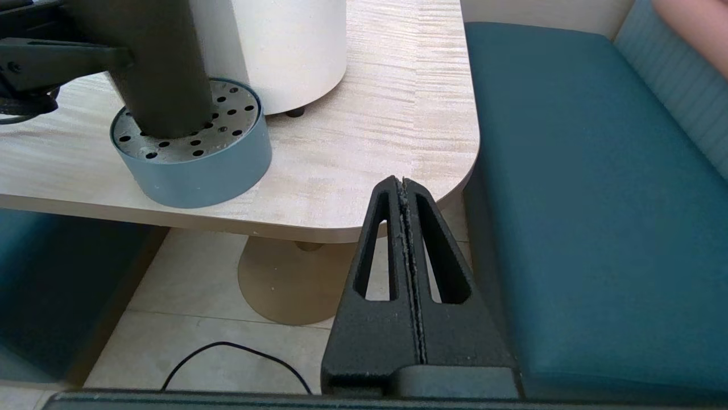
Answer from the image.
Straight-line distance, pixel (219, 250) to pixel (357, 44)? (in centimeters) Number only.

86.4

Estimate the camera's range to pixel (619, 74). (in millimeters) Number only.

1043

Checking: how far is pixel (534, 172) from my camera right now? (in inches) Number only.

31.0

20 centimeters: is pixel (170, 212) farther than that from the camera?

yes

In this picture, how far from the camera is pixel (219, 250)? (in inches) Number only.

44.8

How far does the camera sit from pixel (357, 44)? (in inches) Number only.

19.3

